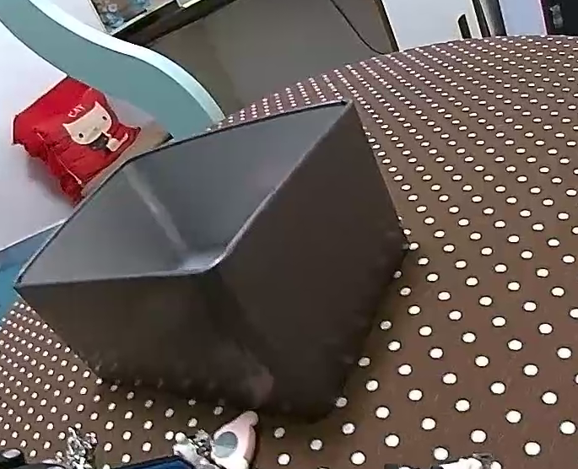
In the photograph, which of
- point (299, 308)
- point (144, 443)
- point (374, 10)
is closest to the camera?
point (299, 308)

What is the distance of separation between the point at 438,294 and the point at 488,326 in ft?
0.089

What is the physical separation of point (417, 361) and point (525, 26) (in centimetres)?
165.0

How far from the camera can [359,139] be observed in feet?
0.608

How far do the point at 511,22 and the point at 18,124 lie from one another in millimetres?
1691

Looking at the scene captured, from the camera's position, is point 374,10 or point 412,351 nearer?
point 412,351

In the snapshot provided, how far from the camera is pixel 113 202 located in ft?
0.867

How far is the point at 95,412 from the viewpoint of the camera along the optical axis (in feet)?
0.756

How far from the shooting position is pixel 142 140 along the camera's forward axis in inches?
74.68

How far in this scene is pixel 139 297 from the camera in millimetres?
159

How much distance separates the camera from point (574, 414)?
12.3 centimetres

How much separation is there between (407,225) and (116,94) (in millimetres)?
811

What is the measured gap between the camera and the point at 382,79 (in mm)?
410

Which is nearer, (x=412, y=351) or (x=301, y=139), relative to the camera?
(x=412, y=351)

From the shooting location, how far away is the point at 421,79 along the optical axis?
0.376 m

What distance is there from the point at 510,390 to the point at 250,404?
0.091m

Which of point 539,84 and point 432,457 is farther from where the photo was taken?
point 539,84

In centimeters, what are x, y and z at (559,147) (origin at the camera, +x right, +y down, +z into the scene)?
(12.8, -4.8, 23.0)

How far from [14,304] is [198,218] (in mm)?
240

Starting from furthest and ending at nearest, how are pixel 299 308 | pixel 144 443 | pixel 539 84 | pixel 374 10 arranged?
pixel 374 10, pixel 539 84, pixel 144 443, pixel 299 308

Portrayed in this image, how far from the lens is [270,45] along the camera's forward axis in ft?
7.824

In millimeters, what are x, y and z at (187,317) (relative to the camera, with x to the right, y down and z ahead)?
(-31, 24, 154)

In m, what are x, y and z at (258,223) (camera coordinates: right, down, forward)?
(-0.008, -0.003, 0.143)
